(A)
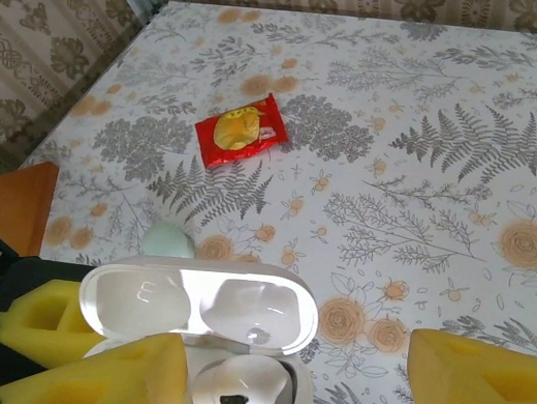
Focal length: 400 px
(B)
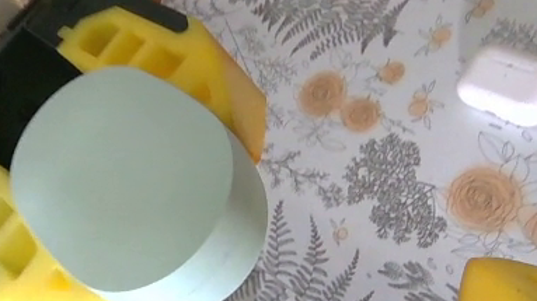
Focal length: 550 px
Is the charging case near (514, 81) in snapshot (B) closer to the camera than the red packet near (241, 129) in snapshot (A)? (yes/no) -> yes
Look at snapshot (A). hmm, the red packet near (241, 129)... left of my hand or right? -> left
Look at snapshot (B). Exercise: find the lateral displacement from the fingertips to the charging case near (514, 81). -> right: 19.0 centimeters
